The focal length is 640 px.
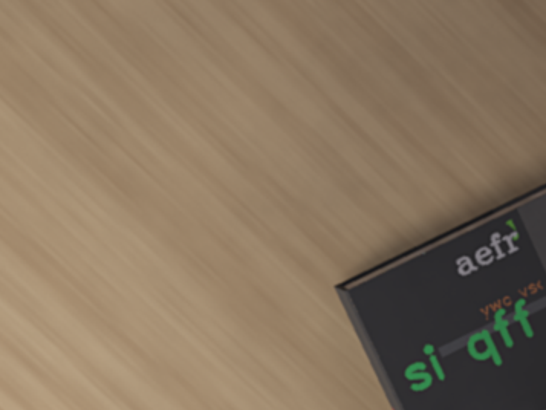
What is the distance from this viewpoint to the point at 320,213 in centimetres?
26.3

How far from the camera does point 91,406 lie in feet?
0.826

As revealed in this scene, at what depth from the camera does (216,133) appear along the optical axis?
10.26 inches

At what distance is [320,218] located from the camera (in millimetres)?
263

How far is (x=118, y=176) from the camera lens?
25.6 centimetres

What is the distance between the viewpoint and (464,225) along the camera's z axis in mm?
268

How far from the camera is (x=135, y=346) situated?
0.835 feet

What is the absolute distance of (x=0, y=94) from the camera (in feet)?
0.830

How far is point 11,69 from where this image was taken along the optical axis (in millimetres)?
254
